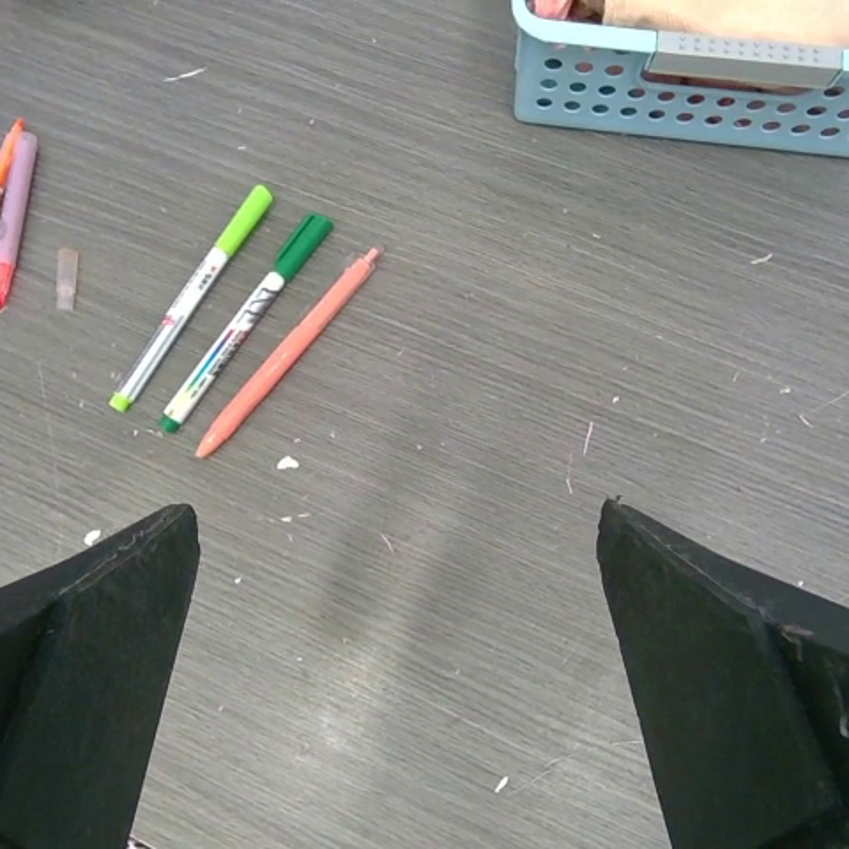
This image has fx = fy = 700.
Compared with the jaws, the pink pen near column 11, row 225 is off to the left.
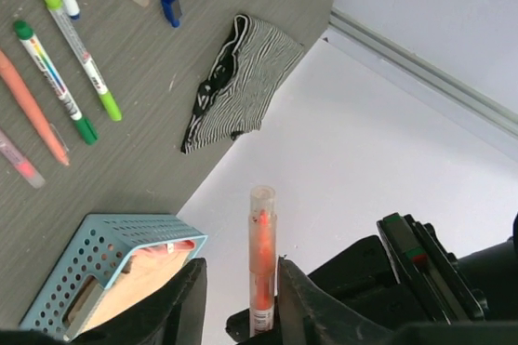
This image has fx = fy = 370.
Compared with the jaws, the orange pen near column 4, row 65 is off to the left.
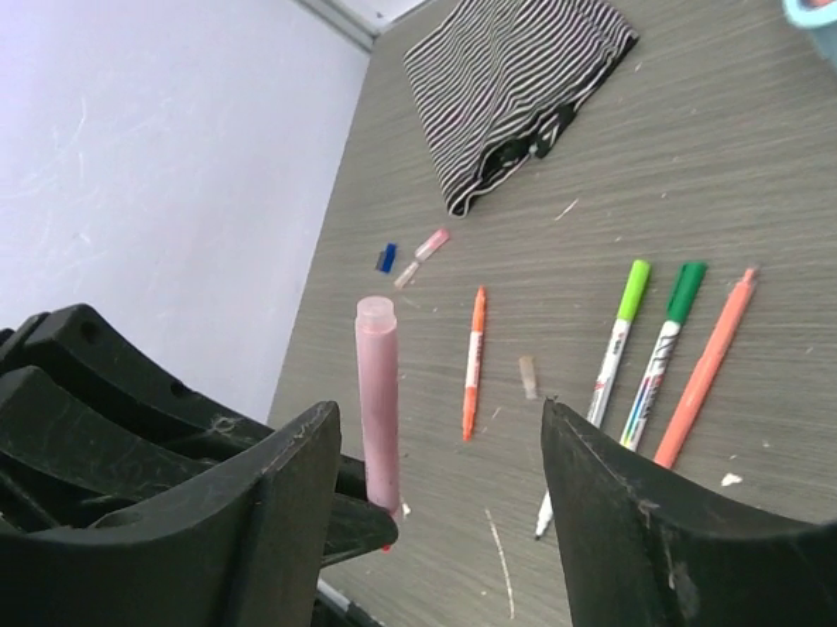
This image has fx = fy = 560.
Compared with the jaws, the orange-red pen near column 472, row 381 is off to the right.
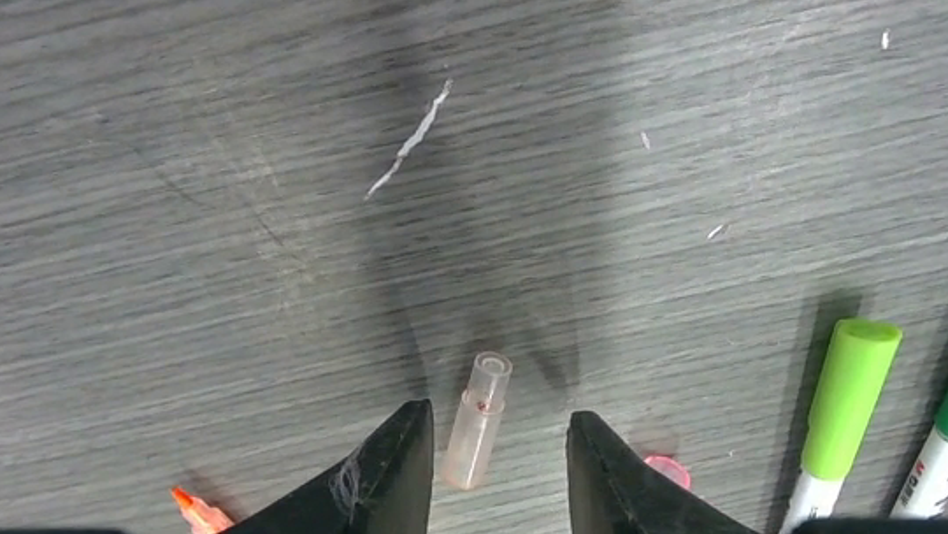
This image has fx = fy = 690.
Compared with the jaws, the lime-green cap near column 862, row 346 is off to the right.
